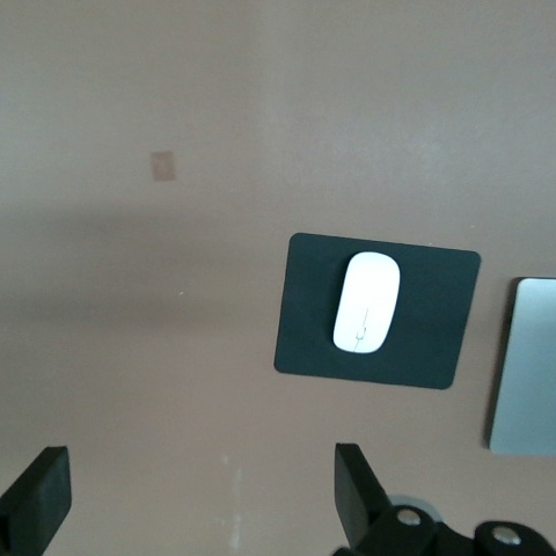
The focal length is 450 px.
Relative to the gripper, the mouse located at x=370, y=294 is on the right.
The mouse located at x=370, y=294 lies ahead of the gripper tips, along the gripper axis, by 0.31 metres.
